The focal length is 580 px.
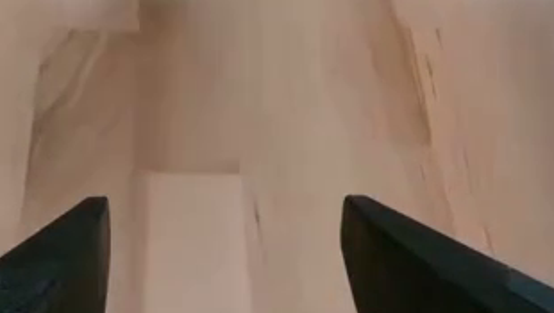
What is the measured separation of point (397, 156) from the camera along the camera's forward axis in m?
0.279

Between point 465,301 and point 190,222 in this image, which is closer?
point 465,301

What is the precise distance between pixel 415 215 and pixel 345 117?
0.054 m

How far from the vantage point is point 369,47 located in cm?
30.8

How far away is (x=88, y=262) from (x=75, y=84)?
190 mm

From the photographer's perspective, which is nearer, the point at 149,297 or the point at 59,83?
the point at 149,297

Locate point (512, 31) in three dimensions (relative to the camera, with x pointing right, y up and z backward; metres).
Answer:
(0.126, 0.069, -0.337)

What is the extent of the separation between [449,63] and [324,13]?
0.069 metres

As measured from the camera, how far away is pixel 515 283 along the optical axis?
78 mm

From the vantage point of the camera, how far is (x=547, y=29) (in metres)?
0.344

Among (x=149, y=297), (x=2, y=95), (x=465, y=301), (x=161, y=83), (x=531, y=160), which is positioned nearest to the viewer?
(x=465, y=301)

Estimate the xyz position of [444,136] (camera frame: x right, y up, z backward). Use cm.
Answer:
(7.7, 1.0, -29.1)

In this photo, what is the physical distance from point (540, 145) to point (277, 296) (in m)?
0.154

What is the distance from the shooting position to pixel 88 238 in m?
0.084

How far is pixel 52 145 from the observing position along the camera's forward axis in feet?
0.784

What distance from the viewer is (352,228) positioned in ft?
0.347

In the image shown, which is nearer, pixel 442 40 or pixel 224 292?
pixel 224 292

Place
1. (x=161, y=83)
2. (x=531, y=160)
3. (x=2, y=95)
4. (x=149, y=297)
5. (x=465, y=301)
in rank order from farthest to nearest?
1. (x=531, y=160)
2. (x=161, y=83)
3. (x=2, y=95)
4. (x=149, y=297)
5. (x=465, y=301)

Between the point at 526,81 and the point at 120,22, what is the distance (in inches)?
8.27

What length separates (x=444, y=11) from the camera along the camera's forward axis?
333mm

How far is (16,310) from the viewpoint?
0.061 meters

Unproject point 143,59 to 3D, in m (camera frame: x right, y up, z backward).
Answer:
(-0.064, 0.046, -0.272)

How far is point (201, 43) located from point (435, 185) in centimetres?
12.7
